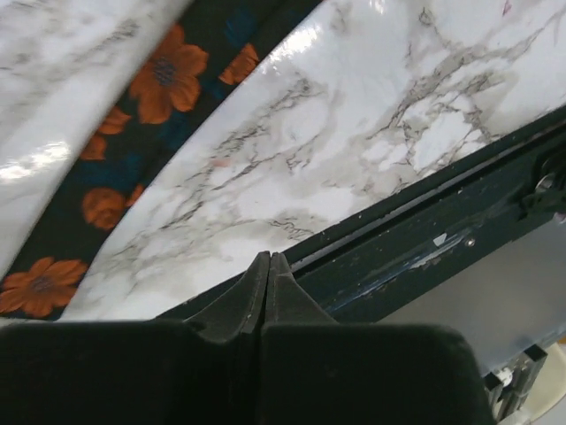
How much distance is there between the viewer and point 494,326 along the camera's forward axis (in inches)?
21.28

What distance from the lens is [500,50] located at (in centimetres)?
25.1

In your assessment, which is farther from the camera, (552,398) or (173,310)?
(552,398)

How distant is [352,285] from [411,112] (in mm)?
166

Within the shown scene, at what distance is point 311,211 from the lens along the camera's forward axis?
0.260 m

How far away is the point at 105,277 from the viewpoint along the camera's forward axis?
0.219m

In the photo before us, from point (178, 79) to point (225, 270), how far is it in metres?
0.140

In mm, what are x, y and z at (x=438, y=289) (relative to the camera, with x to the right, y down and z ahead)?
(177, 84, 399)

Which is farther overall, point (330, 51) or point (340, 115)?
point (340, 115)

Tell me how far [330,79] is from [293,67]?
0.026 m

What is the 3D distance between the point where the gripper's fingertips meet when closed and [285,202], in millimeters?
101

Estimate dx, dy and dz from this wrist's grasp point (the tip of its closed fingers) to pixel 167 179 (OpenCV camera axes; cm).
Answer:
(-6.2, -4.0, 5.2)

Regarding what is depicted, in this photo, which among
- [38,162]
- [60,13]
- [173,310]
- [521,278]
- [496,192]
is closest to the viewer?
[60,13]

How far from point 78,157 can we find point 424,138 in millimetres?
234

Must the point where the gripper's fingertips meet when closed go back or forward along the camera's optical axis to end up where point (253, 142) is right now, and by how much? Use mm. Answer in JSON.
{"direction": "forward", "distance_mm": 61}

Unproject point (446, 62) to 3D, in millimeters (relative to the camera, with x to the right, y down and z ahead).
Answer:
(111, -106, 237)

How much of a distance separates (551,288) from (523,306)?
0.059m

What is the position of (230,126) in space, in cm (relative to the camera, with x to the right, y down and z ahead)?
(-3.2, -5.2, 19.9)

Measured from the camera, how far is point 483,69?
0.834ft

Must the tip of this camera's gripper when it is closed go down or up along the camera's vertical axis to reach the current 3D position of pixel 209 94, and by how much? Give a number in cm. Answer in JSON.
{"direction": "up", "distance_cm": 8.2}

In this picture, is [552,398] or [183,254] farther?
[552,398]

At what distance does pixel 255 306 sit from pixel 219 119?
13.5cm

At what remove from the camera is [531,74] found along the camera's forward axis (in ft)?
0.913

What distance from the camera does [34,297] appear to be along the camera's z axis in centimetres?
18.5

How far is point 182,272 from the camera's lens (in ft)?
0.792

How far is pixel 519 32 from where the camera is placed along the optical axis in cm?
24.9

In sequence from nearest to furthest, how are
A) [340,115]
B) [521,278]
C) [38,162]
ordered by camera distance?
[38,162] < [340,115] < [521,278]
